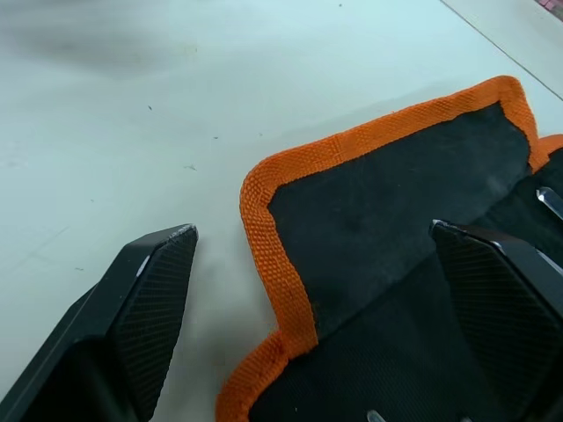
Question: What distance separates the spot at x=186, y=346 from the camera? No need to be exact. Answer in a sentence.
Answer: I'd estimate 4 inches.

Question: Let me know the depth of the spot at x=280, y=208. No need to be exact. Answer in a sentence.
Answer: It's about 5 inches away.

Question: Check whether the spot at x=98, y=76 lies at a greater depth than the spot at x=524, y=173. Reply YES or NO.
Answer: NO.

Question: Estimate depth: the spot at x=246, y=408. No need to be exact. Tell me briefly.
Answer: Looks like 3 inches.

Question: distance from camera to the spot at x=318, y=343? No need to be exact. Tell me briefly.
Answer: Maybe 4 inches.

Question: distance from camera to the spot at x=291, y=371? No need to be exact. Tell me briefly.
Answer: Estimated at 4 inches.

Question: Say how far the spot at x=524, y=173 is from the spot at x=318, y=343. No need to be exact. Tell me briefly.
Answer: Straight line: 5 inches.

